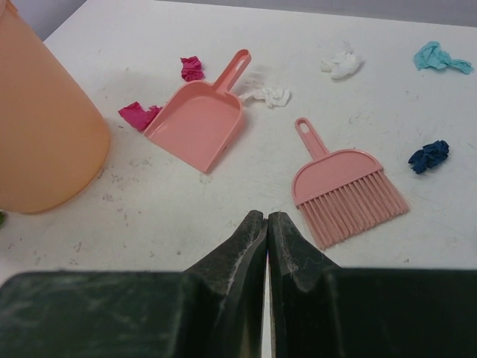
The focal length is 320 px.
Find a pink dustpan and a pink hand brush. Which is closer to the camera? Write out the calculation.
Pink dustpan: pixel (197, 124), depth ≈ 51.9 cm
Pink hand brush: pixel (346, 198), depth ≈ 40.3 cm
Comparison: 40.3 < 51.9
Answer: pink hand brush
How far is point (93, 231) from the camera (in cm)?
45.3
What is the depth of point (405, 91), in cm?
47.9
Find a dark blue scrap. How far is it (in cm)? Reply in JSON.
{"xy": [430, 156], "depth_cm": 39.2}
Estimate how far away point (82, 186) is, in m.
0.49
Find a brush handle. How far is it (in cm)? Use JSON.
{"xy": [314, 145], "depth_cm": 45.6}
